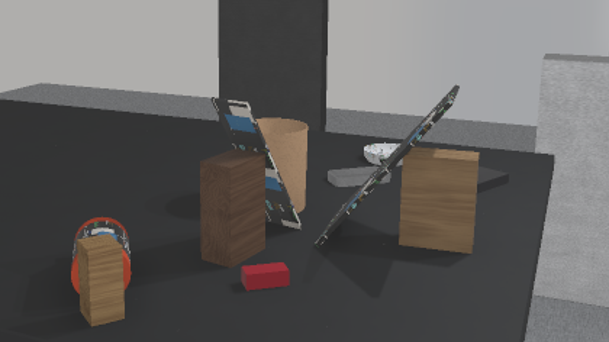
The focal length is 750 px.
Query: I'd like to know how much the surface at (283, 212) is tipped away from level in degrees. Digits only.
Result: 57
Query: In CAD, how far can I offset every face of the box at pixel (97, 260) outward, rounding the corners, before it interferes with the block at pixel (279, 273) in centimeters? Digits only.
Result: 13
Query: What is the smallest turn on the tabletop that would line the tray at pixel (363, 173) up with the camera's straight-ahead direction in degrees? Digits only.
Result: 69
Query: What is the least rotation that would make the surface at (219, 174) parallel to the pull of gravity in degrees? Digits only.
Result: 1
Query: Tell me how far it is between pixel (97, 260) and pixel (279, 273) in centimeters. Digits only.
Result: 20
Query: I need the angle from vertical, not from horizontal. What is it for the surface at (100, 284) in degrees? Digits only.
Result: 0
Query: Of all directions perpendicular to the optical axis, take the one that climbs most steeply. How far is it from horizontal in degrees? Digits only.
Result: 73
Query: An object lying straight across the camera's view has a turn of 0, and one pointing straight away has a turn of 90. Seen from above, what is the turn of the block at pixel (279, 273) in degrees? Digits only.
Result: 18
